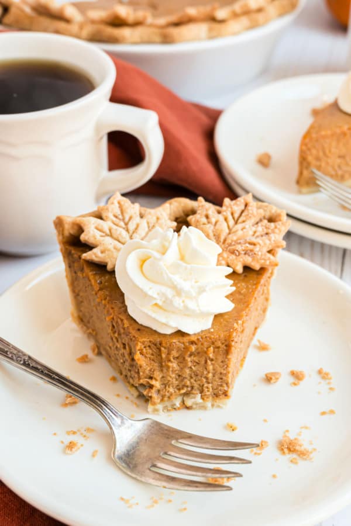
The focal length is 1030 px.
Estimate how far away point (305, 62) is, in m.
0.752
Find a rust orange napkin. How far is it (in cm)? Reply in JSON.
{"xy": [178, 137], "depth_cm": 58.1}
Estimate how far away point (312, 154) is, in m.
0.583
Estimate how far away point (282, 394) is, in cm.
45.2
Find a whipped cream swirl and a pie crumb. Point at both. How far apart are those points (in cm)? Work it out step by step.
Whipped cream swirl: at (174, 281), depth ≈ 42.8 cm
Pie crumb: at (294, 447), depth ≈ 42.3 cm
Offset in the image plane ≈ 8.4 cm
Depth offset = 42.8 - 42.3 = 0.5 cm
Straight-line distance = √(offset in the image plane² + depth offset²) = √(8.4² + 0.5²) = 8.4 cm
